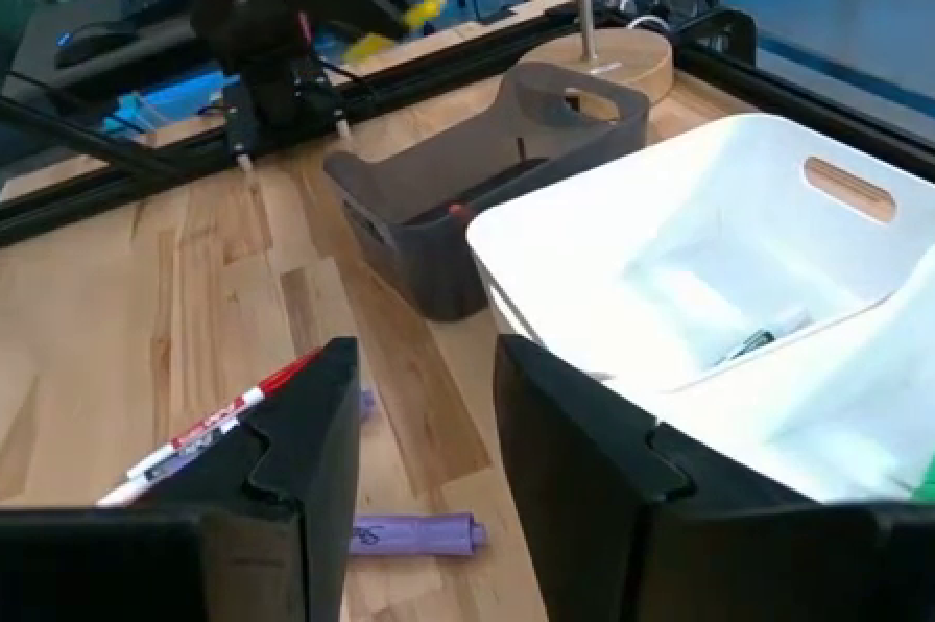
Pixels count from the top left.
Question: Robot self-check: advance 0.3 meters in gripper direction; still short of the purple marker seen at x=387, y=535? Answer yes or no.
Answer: No.

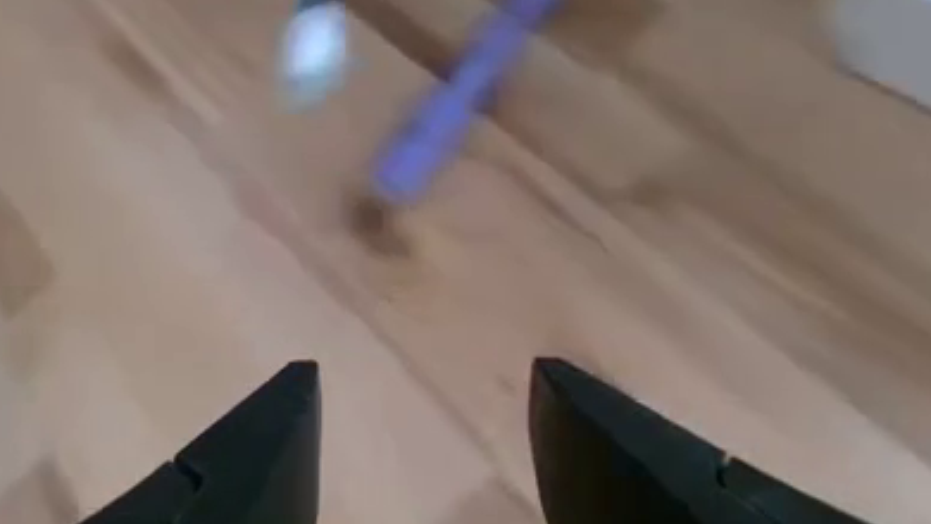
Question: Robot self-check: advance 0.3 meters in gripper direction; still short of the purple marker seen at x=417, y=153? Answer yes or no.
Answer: No.

